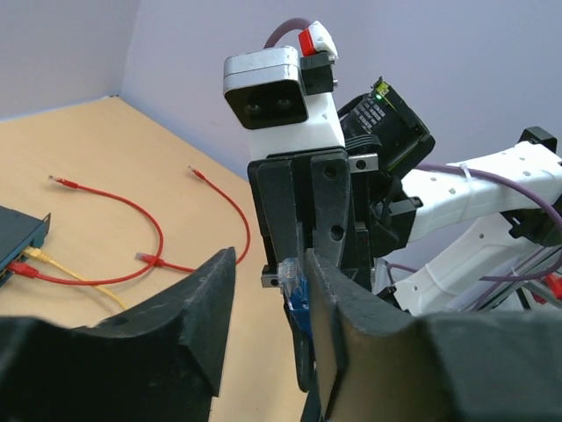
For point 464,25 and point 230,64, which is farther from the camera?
Point 464,25.
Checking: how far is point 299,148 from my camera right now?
209 mm.
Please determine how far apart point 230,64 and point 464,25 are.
604 mm.
